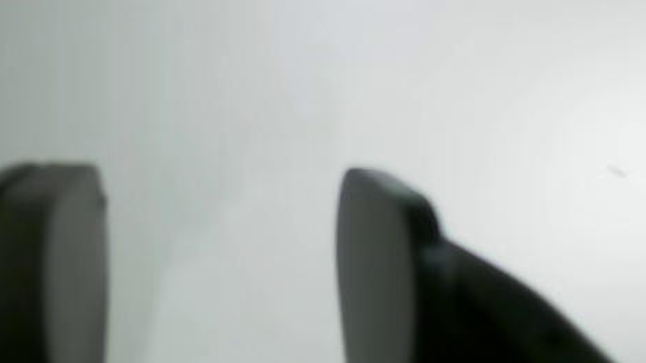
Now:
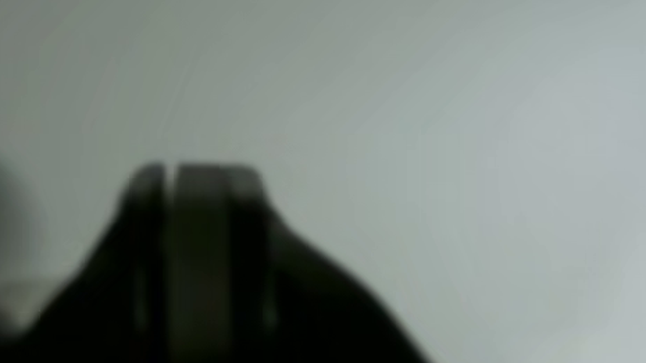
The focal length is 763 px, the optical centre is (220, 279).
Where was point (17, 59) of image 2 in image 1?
out of view
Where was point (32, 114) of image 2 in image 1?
out of view
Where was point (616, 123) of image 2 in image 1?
out of view
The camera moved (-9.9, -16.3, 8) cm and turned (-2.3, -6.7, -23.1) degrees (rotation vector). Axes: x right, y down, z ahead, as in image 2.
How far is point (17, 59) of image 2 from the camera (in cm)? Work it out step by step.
Match in image 1: out of view, so can't triangulate
Estimated depth ~ 12.4 cm
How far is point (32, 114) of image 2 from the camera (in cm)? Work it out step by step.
Match in image 1: out of view, so can't triangulate
Estimated depth ~ 12.4 cm
